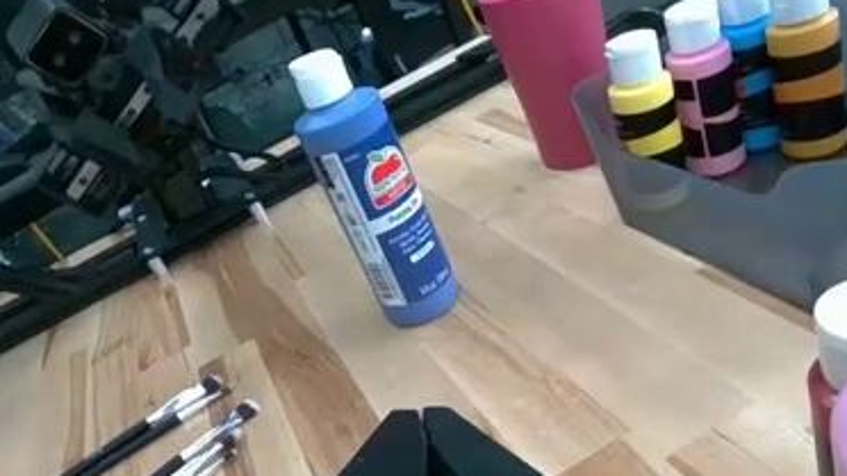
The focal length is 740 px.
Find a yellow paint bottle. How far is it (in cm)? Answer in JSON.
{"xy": [643, 87], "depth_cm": 39.5}
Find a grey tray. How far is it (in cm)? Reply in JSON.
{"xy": [804, 226], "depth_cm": 30.5}
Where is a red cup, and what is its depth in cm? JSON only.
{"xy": [540, 7], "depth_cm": 46.3}
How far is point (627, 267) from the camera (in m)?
0.413
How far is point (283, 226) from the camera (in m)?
0.673
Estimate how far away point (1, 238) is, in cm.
99.6
